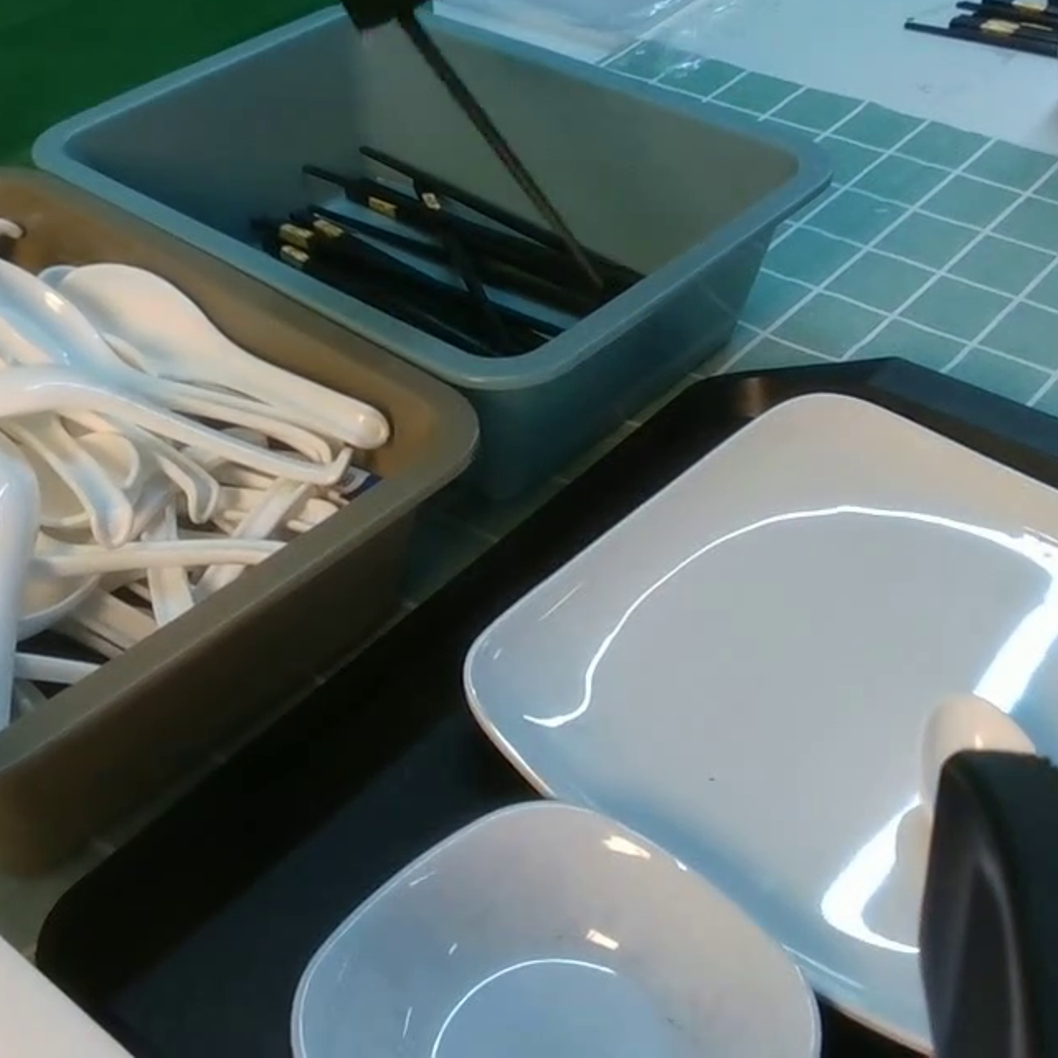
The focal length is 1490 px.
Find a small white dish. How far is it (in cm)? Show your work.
Pixel: (543, 944)
Edge pixels: (337, 930), (760, 930)
Size in the image = 760 - 337 = 423 px
Real size ≈ 11.7 cm
Distance = focal length * real size / size in the image = 1490 * 11.7 / 423 = 41.2 cm
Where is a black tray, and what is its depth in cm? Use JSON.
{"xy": [184, 931], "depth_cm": 45.2}
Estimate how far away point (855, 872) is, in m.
0.458
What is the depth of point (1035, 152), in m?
0.819
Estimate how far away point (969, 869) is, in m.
0.107
